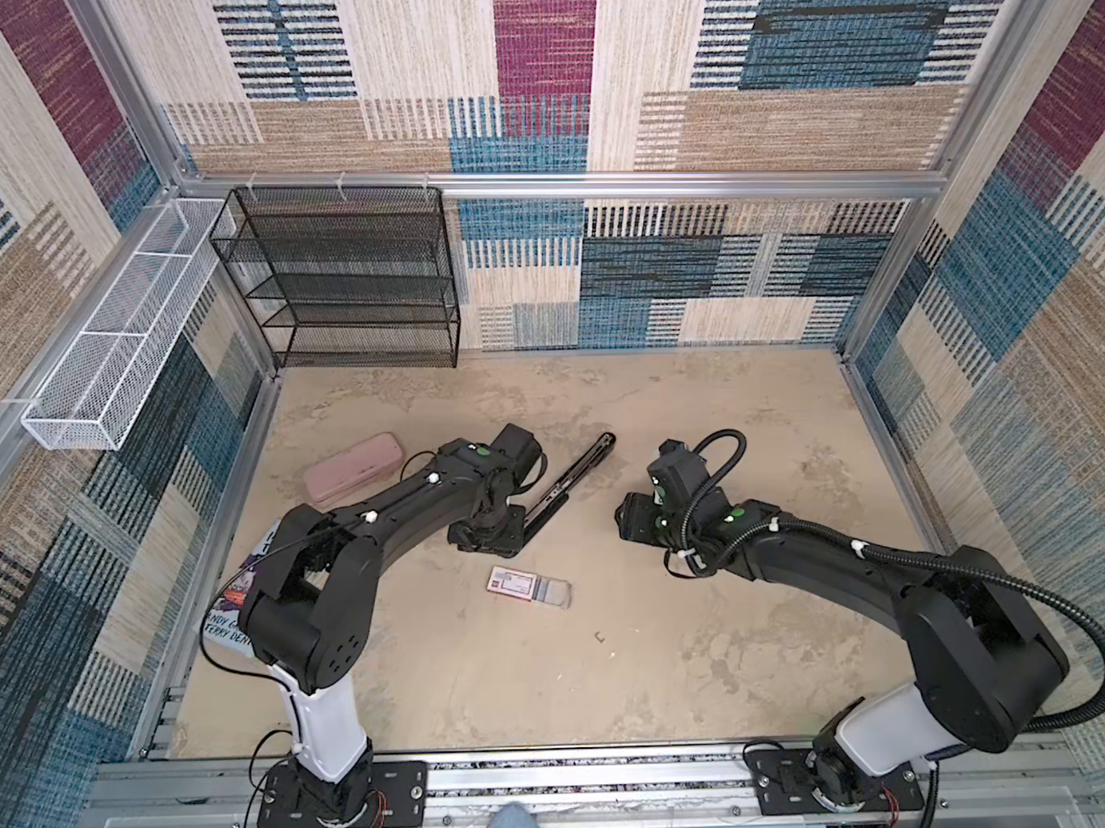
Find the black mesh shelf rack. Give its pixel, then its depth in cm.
(334, 276), 112.5 cm
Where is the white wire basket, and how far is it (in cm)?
(96, 393), 71.8 cm
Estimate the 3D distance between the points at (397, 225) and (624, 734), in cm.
86.3
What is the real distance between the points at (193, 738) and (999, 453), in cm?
119.1
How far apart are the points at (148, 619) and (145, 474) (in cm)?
20.8
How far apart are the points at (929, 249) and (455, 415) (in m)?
0.89
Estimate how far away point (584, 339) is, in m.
1.26
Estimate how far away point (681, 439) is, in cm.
85.8
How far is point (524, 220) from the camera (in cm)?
106.0
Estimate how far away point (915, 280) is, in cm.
108.2
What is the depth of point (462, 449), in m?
0.69
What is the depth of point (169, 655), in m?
0.90
